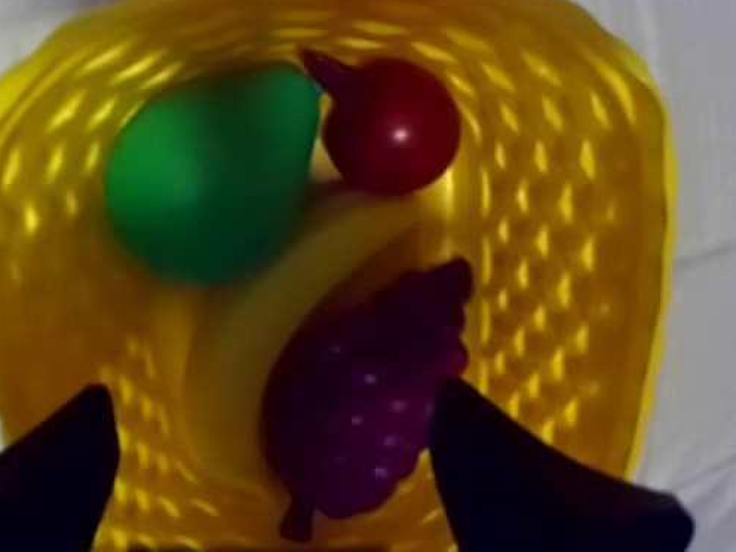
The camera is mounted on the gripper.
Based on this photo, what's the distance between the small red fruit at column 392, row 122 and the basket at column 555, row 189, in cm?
5.9 cm
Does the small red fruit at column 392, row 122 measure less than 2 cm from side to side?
nope
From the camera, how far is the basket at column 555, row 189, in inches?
6.9 in
